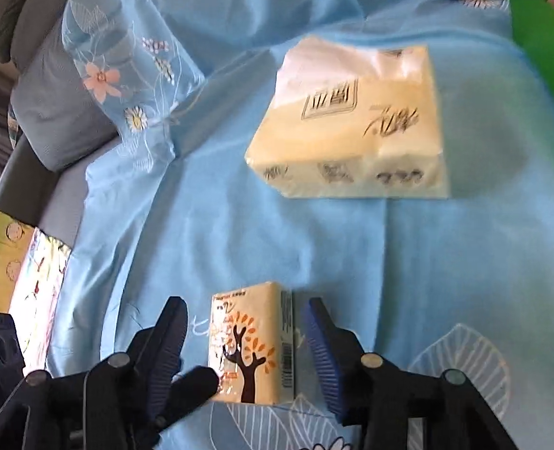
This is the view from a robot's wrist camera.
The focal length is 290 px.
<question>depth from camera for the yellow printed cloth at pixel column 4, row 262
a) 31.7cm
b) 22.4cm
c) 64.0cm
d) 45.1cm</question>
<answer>c</answer>
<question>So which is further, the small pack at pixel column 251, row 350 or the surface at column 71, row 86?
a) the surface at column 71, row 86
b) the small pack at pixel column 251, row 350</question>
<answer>a</answer>
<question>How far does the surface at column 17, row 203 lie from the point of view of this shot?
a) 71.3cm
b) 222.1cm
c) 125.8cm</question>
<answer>a</answer>
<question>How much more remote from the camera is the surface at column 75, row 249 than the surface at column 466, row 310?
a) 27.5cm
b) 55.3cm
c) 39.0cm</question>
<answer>a</answer>
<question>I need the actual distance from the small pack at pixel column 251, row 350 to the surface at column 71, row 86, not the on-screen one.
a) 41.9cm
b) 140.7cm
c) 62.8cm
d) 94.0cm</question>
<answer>c</answer>
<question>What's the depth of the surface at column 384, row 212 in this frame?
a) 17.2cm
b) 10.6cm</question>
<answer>a</answer>
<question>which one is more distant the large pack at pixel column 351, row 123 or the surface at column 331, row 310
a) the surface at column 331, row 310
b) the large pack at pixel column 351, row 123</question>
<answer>a</answer>
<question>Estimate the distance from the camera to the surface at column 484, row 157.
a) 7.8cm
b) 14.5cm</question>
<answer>b</answer>
